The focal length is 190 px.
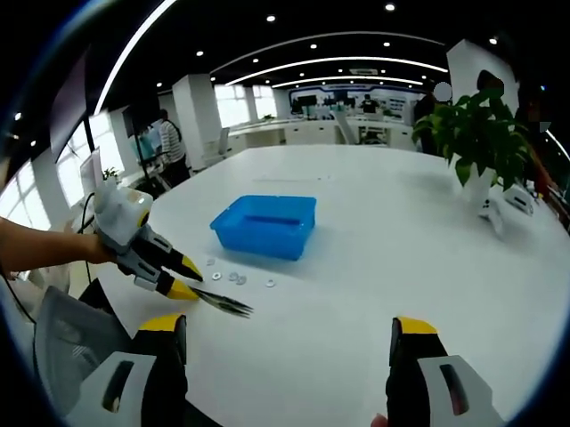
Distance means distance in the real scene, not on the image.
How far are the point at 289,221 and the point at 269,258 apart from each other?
0.103 meters

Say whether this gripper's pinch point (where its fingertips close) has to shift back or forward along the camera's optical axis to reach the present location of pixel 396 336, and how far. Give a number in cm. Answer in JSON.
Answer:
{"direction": "back", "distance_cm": 4.8}

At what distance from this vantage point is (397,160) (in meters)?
0.666

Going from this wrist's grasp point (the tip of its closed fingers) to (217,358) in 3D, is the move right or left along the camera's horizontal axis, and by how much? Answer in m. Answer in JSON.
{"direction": "left", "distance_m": 0.086}

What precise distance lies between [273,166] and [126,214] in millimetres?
635

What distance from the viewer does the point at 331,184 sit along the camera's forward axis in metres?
0.517

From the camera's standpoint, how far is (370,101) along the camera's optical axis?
379.9 centimetres

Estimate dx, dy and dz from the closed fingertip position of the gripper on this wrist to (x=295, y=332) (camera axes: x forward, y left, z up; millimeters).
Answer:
(70, -5, -60)

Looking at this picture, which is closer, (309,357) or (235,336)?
(309,357)

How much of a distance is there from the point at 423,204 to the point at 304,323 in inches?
15.62

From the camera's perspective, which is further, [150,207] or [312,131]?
[312,131]

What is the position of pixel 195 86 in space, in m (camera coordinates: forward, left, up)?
(2.749, 1.913, 2.930)

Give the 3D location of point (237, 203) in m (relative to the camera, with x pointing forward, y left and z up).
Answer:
(0.386, 0.106, 0.051)

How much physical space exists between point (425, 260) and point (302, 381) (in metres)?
0.253

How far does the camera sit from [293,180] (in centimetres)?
58.2

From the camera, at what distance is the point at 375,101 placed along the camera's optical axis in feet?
12.327

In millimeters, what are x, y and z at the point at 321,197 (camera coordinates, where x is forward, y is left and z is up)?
(457, -83, 73)

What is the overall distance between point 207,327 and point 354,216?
333 millimetres

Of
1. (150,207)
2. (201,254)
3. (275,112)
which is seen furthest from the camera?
(275,112)

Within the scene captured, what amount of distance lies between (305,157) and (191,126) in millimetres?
3740

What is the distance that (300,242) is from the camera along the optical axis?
278 millimetres

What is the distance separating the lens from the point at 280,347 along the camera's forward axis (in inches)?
7.12

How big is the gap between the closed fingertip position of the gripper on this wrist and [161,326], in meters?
0.089

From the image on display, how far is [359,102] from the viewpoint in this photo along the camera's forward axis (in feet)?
13.727

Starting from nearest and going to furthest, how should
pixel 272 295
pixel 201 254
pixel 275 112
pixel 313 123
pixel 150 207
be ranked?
pixel 150 207 → pixel 272 295 → pixel 201 254 → pixel 313 123 → pixel 275 112

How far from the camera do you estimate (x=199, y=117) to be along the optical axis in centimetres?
319.8

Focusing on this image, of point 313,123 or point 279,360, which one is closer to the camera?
point 279,360
